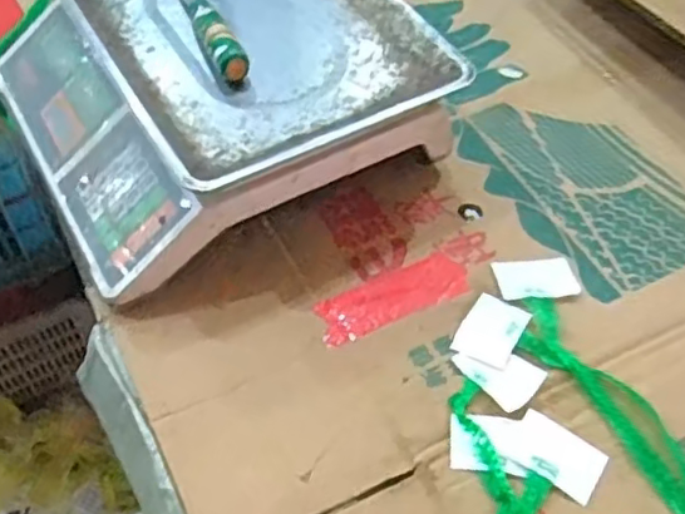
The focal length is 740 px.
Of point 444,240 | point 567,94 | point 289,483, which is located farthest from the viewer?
point 567,94

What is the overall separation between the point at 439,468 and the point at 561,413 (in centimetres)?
9.6

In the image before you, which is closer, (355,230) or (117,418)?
(117,418)

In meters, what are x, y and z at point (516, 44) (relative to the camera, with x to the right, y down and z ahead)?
(0.172, -0.212, 0.769)

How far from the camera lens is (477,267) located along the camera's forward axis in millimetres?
596

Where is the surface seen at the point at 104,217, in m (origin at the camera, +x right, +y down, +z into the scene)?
(-0.187, -0.031, 0.574)

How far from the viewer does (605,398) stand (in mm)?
527

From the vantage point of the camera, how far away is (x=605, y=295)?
584mm

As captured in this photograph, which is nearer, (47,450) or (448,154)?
(448,154)

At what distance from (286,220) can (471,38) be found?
0.308 meters

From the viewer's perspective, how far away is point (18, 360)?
1207mm

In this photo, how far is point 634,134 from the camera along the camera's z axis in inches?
27.09

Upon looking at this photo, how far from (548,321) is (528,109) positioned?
0.770ft

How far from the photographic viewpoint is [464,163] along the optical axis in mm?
665

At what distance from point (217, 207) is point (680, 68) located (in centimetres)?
48.0

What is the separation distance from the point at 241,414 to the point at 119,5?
0.379 m

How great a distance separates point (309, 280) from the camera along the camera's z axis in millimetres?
587

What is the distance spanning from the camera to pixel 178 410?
510mm

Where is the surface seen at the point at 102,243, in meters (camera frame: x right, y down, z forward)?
(-0.187, -0.010, 0.566)

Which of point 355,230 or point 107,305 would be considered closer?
point 107,305

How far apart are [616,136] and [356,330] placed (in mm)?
310

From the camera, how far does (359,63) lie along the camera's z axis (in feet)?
1.977

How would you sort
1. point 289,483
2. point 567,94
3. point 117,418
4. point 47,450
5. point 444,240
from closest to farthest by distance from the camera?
point 289,483, point 117,418, point 444,240, point 567,94, point 47,450
